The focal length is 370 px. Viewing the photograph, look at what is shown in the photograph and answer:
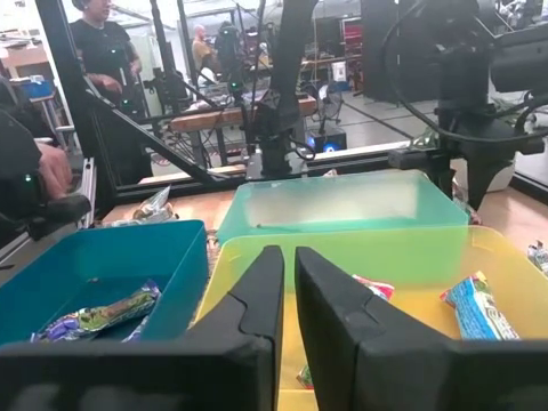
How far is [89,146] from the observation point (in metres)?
0.72

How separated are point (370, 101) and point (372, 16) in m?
0.90

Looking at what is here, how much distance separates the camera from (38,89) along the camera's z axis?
10.608 ft

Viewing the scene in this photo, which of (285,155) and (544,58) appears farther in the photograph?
(285,155)

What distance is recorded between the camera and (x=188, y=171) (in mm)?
769

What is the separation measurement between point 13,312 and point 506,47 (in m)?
0.60

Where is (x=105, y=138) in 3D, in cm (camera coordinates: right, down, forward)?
(-34.4, -13.6, 74.0)

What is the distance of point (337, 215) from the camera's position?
552 mm

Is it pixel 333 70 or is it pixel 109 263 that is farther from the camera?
pixel 333 70

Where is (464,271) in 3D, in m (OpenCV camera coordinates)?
(0.181, 0.063, 0.358)

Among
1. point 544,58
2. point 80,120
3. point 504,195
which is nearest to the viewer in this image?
point 544,58

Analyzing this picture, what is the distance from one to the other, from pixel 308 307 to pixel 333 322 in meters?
0.02

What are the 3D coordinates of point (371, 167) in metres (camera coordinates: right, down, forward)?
(0.195, -0.077, 0.751)

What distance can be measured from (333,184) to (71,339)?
37.8 centimetres

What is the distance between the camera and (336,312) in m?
0.07

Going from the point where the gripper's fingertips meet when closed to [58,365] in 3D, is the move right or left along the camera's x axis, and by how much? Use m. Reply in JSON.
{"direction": "left", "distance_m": 0.026}

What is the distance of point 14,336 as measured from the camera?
34.9cm

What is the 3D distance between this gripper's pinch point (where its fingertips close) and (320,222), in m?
0.45

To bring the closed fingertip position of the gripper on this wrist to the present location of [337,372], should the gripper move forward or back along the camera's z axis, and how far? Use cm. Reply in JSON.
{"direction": "back", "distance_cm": 3.9}

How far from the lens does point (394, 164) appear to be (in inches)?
20.20

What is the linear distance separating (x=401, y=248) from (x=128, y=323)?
10.99 inches

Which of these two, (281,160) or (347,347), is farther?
(281,160)

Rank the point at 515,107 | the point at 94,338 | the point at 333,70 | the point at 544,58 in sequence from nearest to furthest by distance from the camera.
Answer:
the point at 94,338 → the point at 544,58 → the point at 515,107 → the point at 333,70

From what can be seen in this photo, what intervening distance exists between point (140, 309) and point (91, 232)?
0.14 metres

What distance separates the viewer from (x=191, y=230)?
434 mm

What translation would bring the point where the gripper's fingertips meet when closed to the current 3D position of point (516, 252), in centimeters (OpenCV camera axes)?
(19.1, 2.0, 19.7)

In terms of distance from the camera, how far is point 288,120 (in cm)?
69.3
